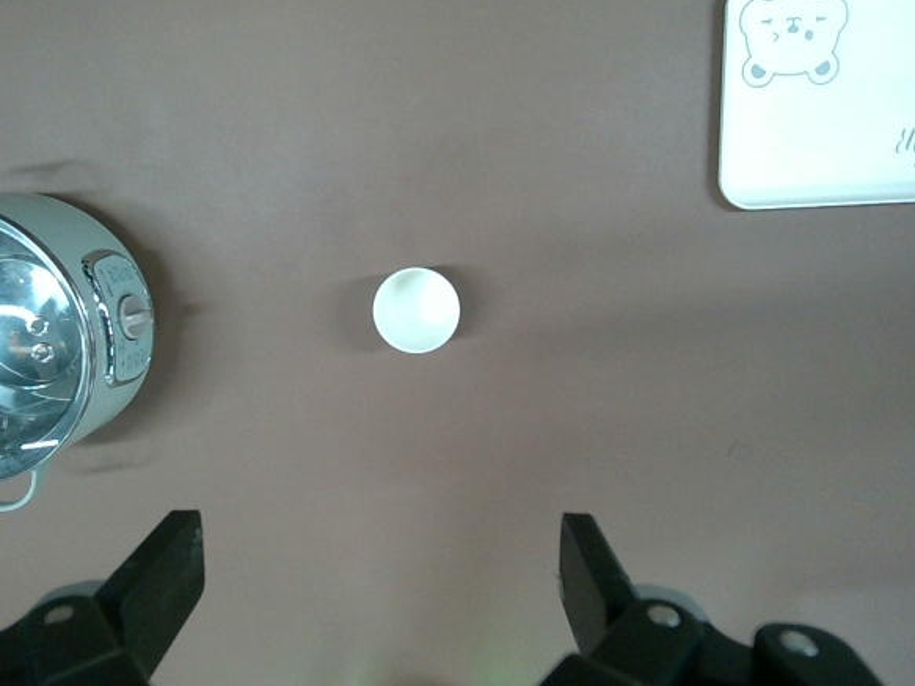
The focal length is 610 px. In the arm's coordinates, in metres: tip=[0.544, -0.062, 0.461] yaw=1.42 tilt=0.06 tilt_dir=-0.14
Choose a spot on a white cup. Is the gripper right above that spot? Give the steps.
White cup: at (416, 305)
Going straight down, the gripper lands at: (408, 317)
Gap right in the image ~ 0.008 m
Gap up in the image ~ 0.010 m
Image right, in the arm's axes = (cos(yaw), sin(yaw)) = (cos(1.42), sin(1.42)) = (0.150, 0.989)
Image up, in the arm's axes = (-sin(yaw), cos(yaw)) = (-0.989, 0.150)
Move = gap right * image right + gap up * image up = 0.008 * (0.150, 0.989) + 0.010 * (-0.989, 0.150) = (-0.009, 0.009) m
New position = tip + move = (0.544, -0.062) + (-0.009, 0.009) = (0.535, -0.053) m
Distance to move = sqrt((-0.009)**2 + 0.009**2) = 0.013 m
Lined up (within 0.02 m)? 0.013 < 0.02, so yes
